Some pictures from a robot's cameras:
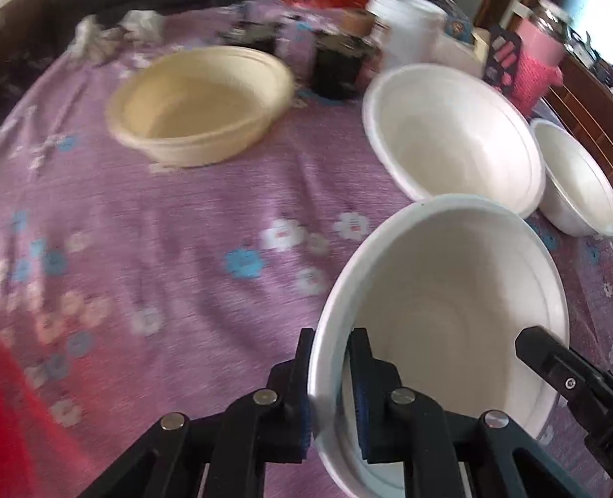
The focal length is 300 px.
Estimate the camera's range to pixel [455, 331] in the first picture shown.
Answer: approximately 144 mm
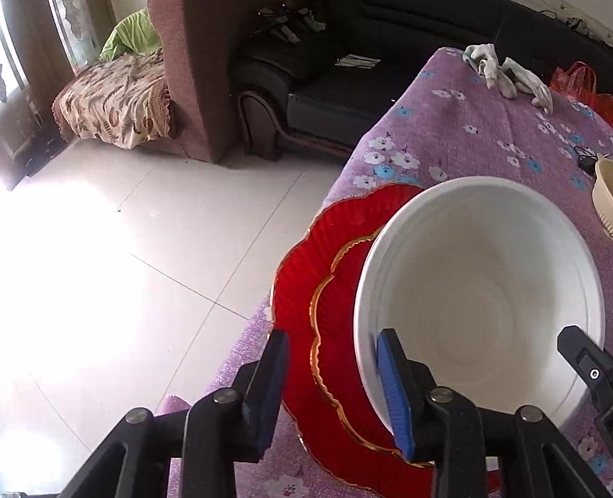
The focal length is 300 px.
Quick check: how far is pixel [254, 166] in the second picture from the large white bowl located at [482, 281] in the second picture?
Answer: approximately 1358 mm
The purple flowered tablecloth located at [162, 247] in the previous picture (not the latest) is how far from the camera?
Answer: approximately 185 mm
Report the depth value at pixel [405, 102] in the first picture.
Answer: approximately 222 mm
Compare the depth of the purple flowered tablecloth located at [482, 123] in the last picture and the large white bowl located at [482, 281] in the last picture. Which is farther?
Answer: the purple flowered tablecloth
